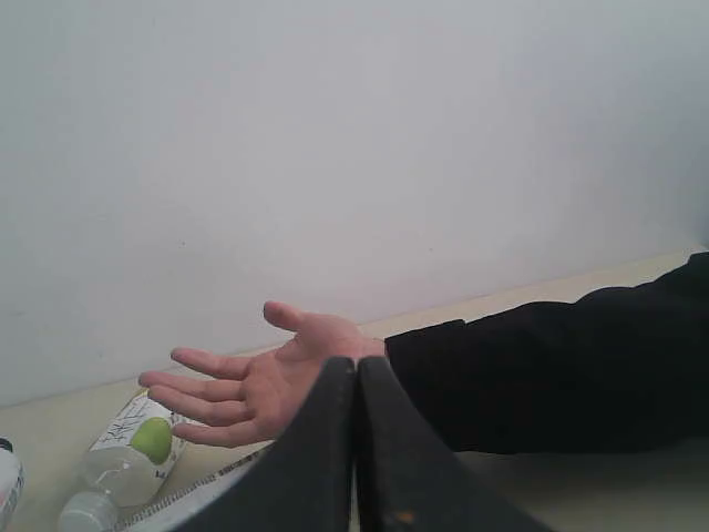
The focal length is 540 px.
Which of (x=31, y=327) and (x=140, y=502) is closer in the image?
(x=140, y=502)

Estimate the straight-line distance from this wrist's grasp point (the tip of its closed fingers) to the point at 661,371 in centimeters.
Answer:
26.0

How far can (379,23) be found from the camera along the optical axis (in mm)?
592

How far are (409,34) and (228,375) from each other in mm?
404

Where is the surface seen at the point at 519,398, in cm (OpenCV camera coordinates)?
(10.0, 9.3, 32.9)

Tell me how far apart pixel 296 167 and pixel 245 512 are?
59.4 cm

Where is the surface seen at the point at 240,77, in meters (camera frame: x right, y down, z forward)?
(-0.123, -0.183, 0.604)

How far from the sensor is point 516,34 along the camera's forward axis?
0.604m

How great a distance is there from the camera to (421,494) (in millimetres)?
68

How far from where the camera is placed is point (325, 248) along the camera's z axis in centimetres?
68.0

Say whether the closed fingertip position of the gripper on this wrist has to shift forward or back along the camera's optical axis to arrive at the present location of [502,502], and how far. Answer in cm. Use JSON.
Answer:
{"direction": "back", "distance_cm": 5.3}

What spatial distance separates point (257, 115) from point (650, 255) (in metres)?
0.523

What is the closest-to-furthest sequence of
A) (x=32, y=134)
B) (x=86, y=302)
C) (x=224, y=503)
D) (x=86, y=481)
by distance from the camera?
(x=224, y=503) < (x=86, y=481) < (x=32, y=134) < (x=86, y=302)

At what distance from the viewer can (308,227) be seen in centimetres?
66.9

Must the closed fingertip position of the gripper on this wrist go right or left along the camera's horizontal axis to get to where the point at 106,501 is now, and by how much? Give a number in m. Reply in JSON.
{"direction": "left", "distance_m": 0.194}

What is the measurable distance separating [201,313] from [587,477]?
0.482 m

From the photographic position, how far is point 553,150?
25.66 inches

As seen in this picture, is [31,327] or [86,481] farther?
[31,327]

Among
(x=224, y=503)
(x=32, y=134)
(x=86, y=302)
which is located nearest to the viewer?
(x=224, y=503)

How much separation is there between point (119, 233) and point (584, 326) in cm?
53.6

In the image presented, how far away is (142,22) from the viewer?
0.580 meters

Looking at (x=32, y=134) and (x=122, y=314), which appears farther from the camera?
(x=122, y=314)

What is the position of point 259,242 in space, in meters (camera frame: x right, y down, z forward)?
(-0.114, -0.002, 0.672)

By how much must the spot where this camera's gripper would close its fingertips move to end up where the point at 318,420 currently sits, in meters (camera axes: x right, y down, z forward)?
(-0.007, -0.005, -0.032)

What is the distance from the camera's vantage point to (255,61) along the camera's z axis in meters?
0.599

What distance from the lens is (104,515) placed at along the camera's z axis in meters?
0.425

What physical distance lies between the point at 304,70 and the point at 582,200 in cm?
37.0
